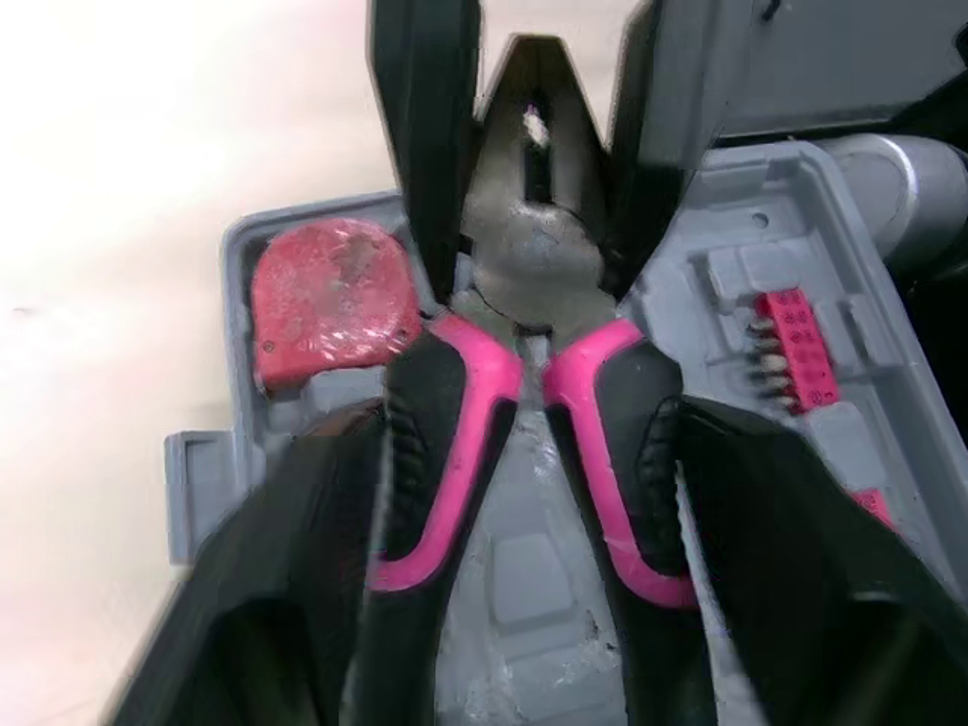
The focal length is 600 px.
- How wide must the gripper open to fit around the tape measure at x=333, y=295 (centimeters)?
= 6.0
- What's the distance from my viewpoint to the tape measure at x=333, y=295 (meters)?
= 0.220
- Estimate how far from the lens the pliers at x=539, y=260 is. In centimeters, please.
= 9.8
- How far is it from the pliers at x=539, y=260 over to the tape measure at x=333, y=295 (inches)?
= 5.5
